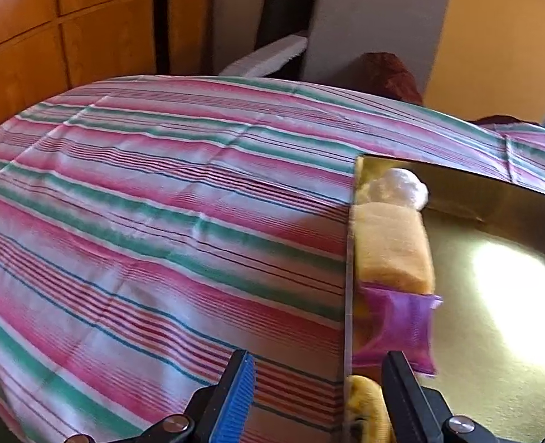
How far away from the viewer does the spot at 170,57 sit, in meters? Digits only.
1.054
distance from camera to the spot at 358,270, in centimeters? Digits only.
21.8
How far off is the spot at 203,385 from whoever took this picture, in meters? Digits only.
0.189
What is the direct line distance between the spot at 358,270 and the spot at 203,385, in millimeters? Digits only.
124
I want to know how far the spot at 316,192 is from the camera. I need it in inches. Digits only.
13.0
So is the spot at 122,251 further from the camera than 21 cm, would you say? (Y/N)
Y.
